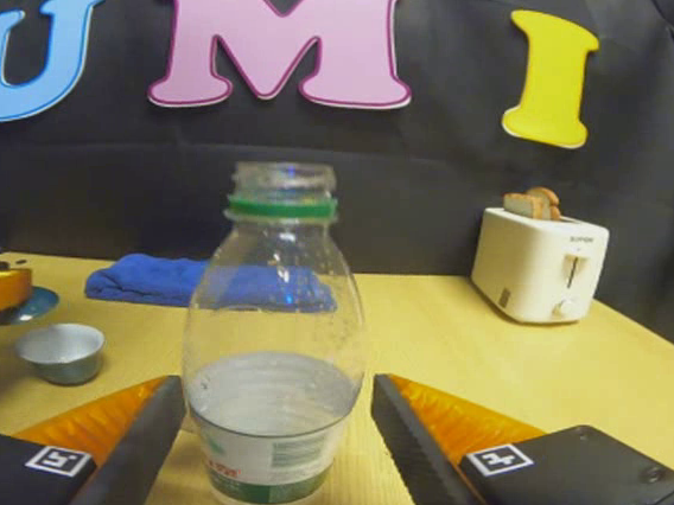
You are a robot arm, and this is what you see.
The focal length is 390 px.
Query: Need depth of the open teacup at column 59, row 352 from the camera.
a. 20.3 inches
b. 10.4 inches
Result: b
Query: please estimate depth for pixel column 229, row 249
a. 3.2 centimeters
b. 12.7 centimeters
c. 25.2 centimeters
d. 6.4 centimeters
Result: b
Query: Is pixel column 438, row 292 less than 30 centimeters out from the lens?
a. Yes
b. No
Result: b
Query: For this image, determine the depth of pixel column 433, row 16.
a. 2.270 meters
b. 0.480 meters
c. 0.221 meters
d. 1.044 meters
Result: b
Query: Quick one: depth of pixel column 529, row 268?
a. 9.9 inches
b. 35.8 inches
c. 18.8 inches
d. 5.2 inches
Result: c
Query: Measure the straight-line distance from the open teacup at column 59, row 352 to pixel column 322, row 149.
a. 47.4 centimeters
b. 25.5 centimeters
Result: a
